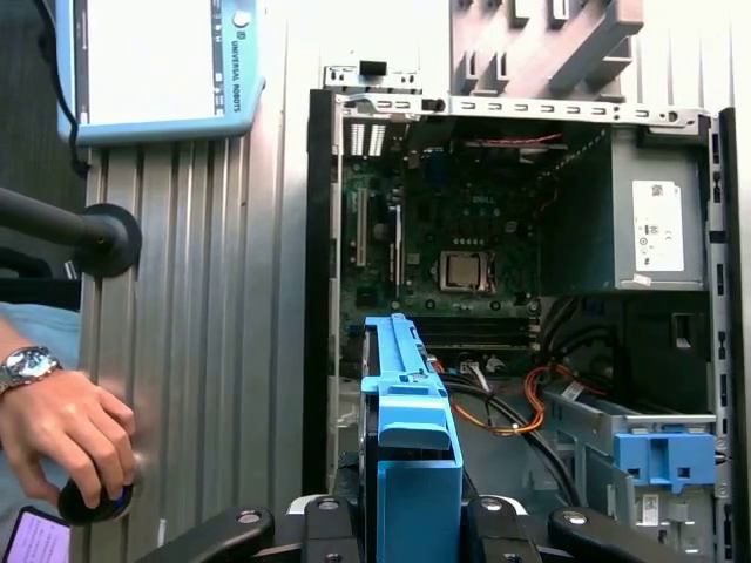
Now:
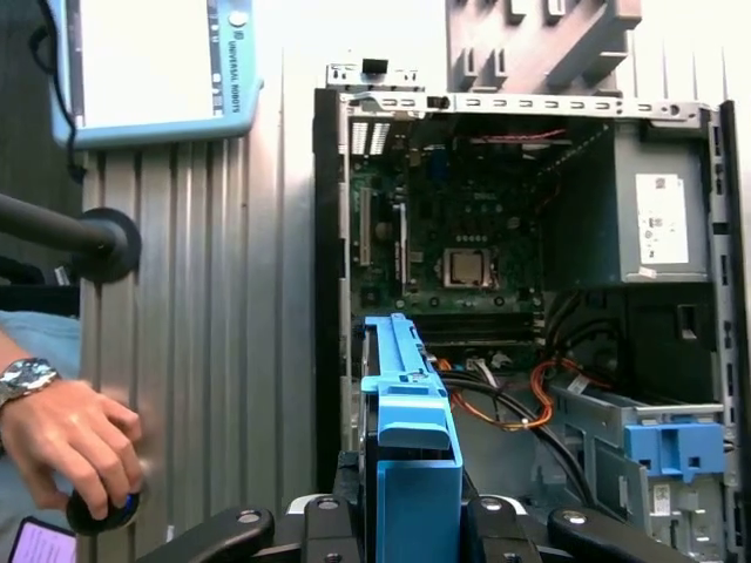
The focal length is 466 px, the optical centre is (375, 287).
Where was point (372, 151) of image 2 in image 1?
[371, 153]
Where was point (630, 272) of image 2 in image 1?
[624, 279]
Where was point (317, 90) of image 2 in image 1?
[312, 91]
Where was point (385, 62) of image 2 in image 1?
[383, 64]
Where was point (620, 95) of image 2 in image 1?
[622, 100]
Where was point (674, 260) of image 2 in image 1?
[669, 268]
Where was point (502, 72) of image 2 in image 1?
[504, 75]
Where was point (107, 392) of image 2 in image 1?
[104, 385]
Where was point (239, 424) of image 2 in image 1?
[233, 420]
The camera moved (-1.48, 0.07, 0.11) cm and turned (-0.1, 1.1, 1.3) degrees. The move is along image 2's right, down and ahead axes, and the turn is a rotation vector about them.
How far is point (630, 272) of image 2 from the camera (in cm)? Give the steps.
In image 1: (624, 279)
Lens distortion: small
With the camera's turn undone = (624, 279) rotated by (0.1, -1.1, -1.3) degrees = (612, 273)
Disparity in x = 612 - 630 = -18 px
Pixels from centre = 612 - 375 = 237 px
Depth = (focal length * move right - pixels from centre * move ahead) / disparity = (466 * (-1.48) - 237 * 0.11) / (-18) = (-689.68 - 26.07) / (-18) = -715.75 / (-18) = 39.8 cm
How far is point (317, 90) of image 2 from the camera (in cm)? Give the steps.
In image 1: (312, 91)
Lens distortion: small
With the camera's turn undone = (312, 91) rotated by (0.1, -1.1, -1.3) degrees = (298, 91)
Disparity in x = 298 - 317 = -19 px
Pixels from centre = 298 - 375 = -77 px
Depth = (focal length * move right - pixels from centre * move ahead) / disparity = (466 * (-1.48) - (-77) * 0.11) / (-19) = (-689.68 - (-8.47)) / (-19) = -681.21 / (-19) = 35.9 cm
